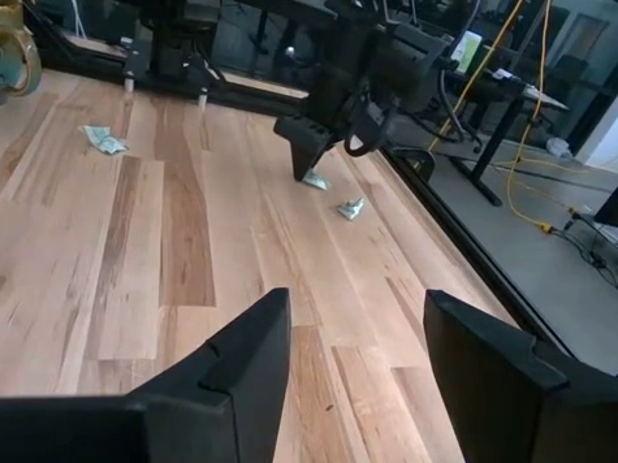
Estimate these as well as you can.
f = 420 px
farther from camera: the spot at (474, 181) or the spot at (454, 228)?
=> spot at (474, 181)
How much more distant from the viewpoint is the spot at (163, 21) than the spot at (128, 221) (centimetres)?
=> 22.2
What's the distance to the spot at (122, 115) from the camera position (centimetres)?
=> 56.0
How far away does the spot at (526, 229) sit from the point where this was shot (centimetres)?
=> 294.9
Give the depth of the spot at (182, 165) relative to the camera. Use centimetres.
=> 49.8
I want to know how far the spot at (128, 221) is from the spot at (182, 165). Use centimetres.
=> 13.0
